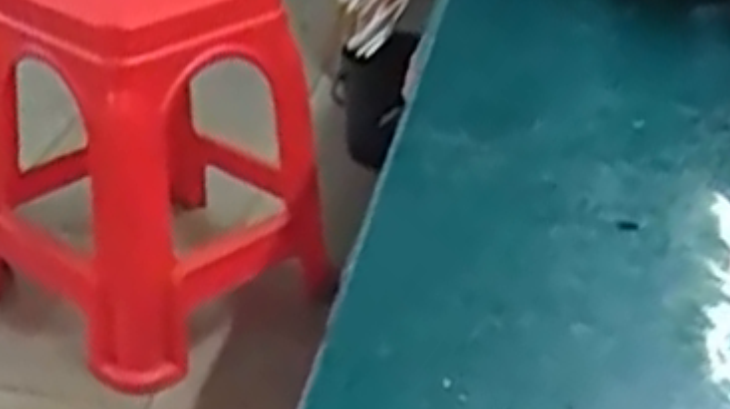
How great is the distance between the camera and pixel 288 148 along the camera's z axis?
163.0 centimetres

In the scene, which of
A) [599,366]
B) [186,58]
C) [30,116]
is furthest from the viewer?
[30,116]

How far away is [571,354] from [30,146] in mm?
1489

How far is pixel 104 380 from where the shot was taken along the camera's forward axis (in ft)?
5.201

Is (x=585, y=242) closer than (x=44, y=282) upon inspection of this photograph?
Yes

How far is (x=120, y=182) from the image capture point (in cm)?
142.6

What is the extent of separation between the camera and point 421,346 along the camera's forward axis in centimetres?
48.7

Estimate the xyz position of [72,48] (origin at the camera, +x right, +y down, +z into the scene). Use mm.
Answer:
(-329, -175, 1430)

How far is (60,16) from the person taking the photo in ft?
4.669

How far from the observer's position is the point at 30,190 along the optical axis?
1.602 m

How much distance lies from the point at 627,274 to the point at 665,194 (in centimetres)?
7.4

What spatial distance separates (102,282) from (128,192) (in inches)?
6.18

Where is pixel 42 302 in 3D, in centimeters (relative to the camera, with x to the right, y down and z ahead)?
(-42.2, 12.8, 165.7)

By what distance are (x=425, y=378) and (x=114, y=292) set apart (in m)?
1.113

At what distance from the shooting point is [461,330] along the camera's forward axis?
497 mm

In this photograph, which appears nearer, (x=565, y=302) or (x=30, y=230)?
(x=565, y=302)

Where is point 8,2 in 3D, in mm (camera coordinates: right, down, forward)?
(-421, -238, 1499)

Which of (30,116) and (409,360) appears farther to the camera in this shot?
(30,116)

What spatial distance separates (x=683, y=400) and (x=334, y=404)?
0.402 feet

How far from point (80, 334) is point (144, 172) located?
293 millimetres

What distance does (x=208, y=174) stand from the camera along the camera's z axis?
185.5 cm

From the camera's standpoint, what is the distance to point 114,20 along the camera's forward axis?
134.8cm

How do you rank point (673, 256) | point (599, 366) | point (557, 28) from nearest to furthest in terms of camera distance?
point (599, 366)
point (673, 256)
point (557, 28)
